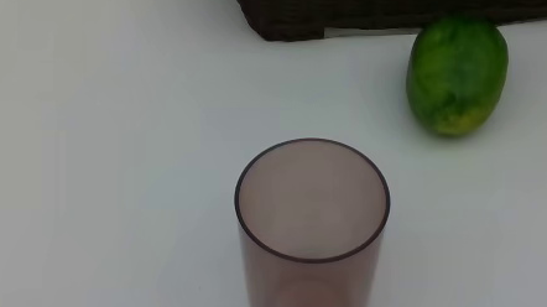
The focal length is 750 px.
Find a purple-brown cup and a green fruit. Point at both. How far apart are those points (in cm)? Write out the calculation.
Purple-brown cup: at (313, 240), depth: about 38.9 cm
Green fruit: at (457, 76), depth: about 44.8 cm
Offset across the image: about 12.8 cm
Depth offset = 44.8 - 38.9 = 5.9 cm
Total distance = sqrt(offset across the image^2 + depth offset^2) = sqrt(12.8^2 + 5.9^2) = 14.1 cm
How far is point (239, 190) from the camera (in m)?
0.344
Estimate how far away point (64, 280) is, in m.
0.431
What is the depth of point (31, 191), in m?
0.470
